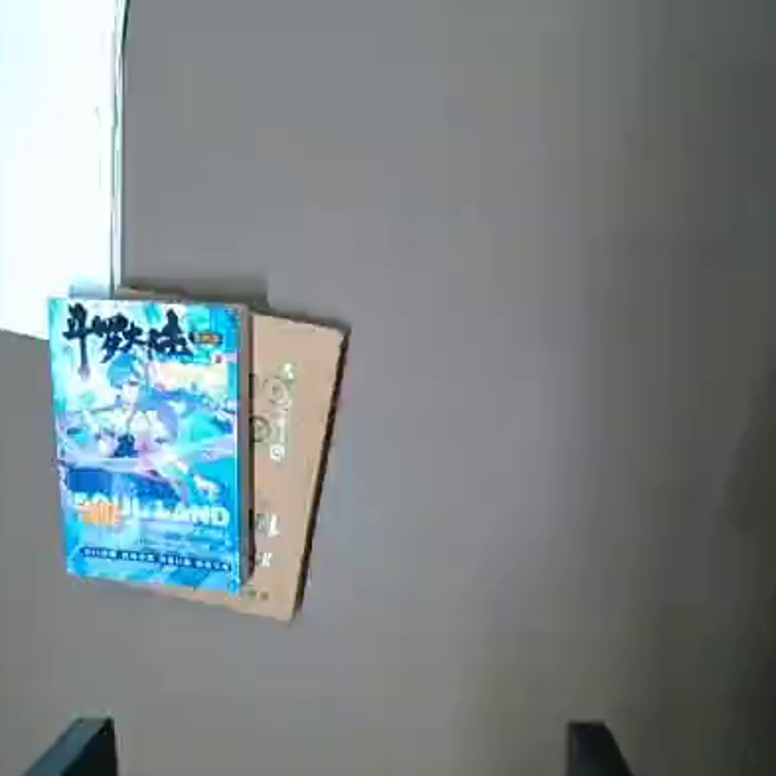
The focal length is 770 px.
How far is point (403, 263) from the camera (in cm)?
54.3
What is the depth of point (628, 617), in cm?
59.5
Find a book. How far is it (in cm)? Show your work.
Pixel: (149, 374)
Endpoints: (150, 301), (150, 583)
Apparent size = 583 − 301 = 282 px
Physical size ≈ 21.1 cm
Distance from the camera = focal length × physical size / apparent size = 770 × 21.1 / 282 = 57.6 cm
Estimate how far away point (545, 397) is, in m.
0.557
